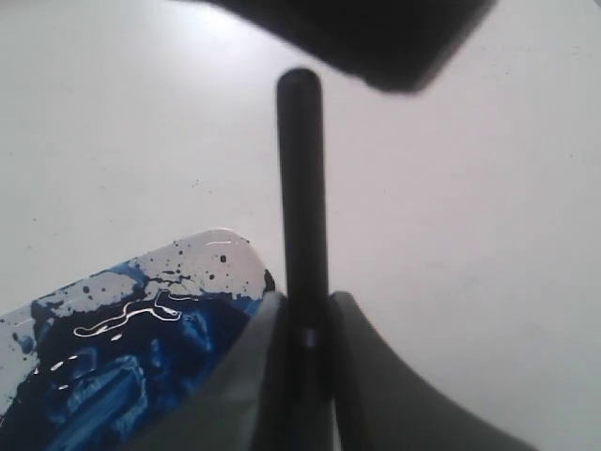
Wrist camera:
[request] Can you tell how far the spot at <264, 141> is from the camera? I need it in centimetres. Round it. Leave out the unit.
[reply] 42
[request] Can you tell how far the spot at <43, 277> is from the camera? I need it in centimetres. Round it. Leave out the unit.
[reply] 36
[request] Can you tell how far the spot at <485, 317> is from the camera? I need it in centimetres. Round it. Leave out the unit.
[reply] 32
